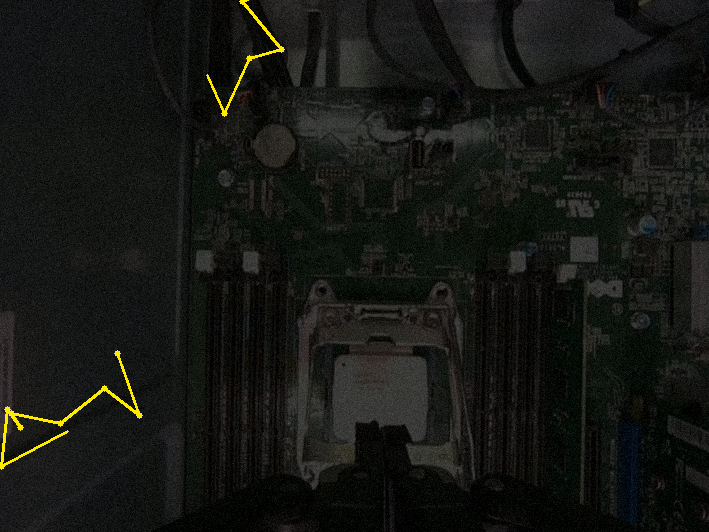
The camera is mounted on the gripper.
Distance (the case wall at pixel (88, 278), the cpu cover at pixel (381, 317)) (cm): 11.6
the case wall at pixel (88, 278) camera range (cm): 13.5
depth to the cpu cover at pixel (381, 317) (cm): 19.9
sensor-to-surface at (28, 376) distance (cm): 11.1
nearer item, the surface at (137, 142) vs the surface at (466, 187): surface at (137, 142)
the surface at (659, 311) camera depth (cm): 20.2
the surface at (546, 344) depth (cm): 19.7
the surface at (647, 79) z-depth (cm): 21.6
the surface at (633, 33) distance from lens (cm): 21.7
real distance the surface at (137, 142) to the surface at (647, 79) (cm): 23.9
